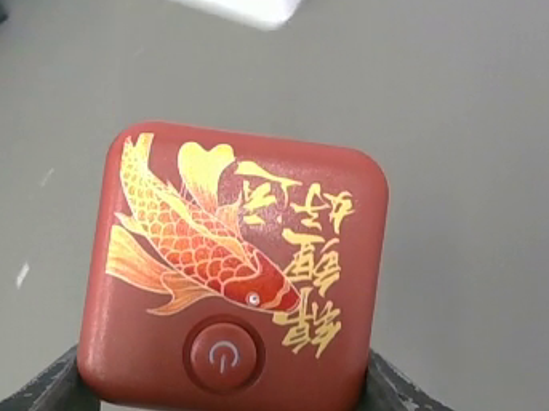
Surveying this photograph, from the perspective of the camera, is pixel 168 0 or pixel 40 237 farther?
pixel 168 0

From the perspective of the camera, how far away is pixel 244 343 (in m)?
0.117

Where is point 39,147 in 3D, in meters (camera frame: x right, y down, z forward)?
(-0.123, -0.030, 0.327)

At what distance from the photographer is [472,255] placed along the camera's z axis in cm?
26.6

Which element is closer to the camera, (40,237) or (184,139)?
(184,139)

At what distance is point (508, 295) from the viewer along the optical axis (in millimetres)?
257

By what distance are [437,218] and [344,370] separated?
169mm

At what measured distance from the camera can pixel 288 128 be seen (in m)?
0.305

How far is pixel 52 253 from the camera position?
0.301 meters

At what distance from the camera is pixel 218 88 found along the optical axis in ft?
1.054

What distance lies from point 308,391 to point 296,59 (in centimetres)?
22.8

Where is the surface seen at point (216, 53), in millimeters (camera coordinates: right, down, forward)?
(-30, -77, 330)

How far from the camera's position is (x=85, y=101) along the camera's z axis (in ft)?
1.093

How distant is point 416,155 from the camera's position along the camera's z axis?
0.288 meters

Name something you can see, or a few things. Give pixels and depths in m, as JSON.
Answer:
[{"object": "plug", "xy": [236, 279], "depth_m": 0.119}]

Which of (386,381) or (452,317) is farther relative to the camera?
(452,317)

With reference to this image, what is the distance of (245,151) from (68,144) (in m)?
0.226
